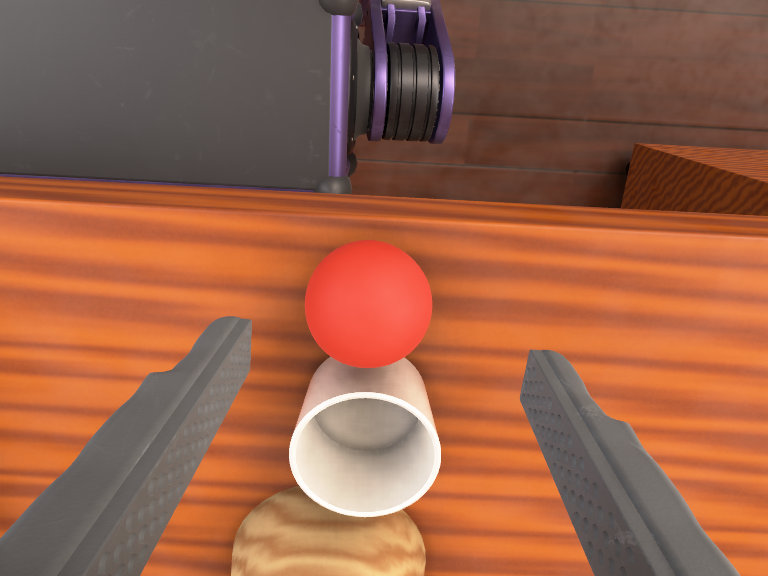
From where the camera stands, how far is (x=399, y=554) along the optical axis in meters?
0.312

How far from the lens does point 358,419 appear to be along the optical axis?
303 mm

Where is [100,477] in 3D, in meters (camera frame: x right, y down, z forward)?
(-0.046, 0.031, 0.092)

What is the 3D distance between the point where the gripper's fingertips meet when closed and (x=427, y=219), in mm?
122

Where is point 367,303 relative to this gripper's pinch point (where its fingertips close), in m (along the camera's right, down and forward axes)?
(-0.008, -0.015, 0.053)

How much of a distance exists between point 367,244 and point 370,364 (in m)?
0.050

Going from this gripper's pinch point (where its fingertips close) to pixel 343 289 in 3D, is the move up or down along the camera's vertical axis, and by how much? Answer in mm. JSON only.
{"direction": "up", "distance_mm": 21}

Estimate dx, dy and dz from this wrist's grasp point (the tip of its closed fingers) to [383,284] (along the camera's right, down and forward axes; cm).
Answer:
(-0.1, -2.3, 5.5)

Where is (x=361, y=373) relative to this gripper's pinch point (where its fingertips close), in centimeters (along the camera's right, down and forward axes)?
(-1.2, 1.9, 9.8)

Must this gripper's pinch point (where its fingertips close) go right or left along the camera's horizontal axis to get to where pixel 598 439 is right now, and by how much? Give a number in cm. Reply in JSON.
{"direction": "right", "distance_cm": 4.4}

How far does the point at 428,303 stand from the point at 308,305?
5.0cm

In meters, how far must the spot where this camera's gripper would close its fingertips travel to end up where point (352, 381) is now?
0.095

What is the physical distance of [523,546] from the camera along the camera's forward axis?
349mm

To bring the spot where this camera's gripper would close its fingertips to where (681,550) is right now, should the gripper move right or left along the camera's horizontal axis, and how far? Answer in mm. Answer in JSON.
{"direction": "right", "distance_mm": 46}

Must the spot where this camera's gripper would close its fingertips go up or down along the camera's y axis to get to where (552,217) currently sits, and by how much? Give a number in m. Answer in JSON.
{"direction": "up", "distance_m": 0.058}

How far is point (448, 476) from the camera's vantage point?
329 mm

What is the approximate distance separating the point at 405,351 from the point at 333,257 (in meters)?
0.049

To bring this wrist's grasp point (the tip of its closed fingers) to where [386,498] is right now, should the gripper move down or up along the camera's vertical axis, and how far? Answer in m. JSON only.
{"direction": "down", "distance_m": 0.082}

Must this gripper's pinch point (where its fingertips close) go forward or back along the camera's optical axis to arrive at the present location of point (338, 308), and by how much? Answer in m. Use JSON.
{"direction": "forward", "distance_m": 0.055}

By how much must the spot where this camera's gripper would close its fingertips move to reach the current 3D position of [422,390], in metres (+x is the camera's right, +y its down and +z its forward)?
(0.018, 0.030, 0.114)
